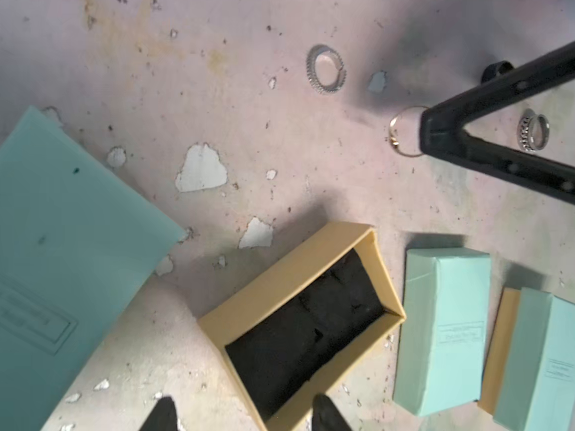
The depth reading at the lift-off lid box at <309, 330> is 0.14 meters.
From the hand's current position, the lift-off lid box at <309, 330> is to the right.
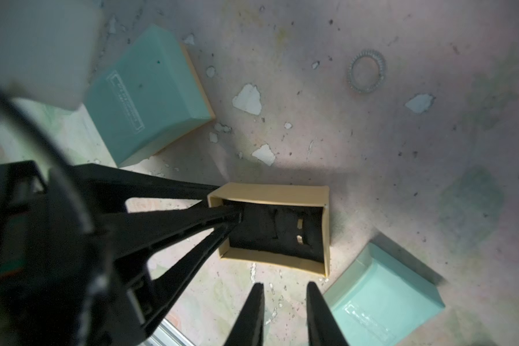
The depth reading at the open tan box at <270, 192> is 0.13 meters.
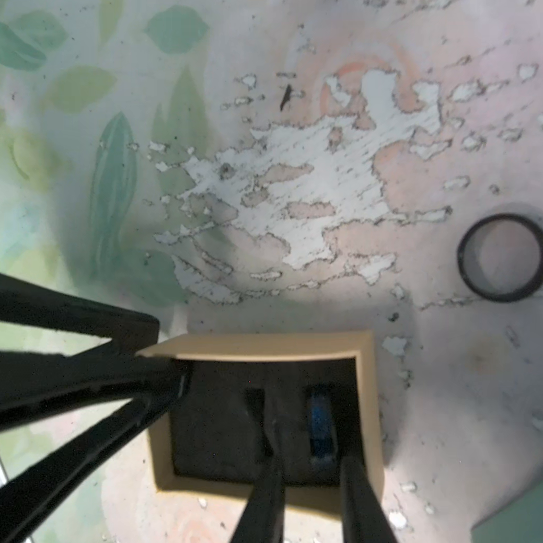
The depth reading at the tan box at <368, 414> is 0.11 meters.
